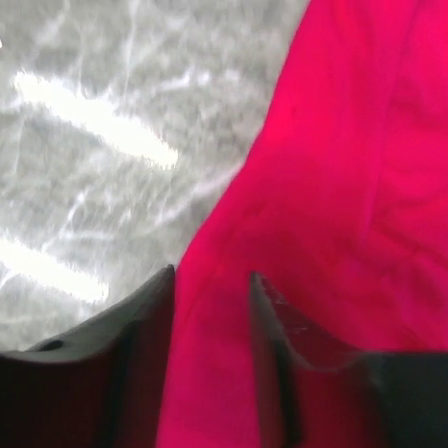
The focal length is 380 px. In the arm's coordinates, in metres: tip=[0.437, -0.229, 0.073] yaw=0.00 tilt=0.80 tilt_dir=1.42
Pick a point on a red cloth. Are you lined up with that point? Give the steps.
Red cloth: at (380, 199)
Where the gripper would land if lowered vertically: (201, 257)
Error right in the picture ~ 0.095 m
Error up in the picture ~ 0.032 m
Picture right, in the arm's axes = (cos(yaw), sin(yaw)) = (cos(0.00), sin(0.00)) = (1.000, 0.000)
Picture up, in the arm's axes = (-sin(yaw), cos(yaw)) = (0.000, 1.000)
Move = error right * picture right + error up * picture up = 0.095 * (1.000, 0.000) + 0.032 * (0.000, 1.000) = (0.095, 0.032) m
Target = tip + move = (0.437, -0.229) + (0.095, 0.032) = (0.532, -0.197) m
Length of the move = sqrt(0.095**2 + 0.032**2) = 0.100 m
Lined up (within 0.02 m)? 0.100 >= 0.02, so no
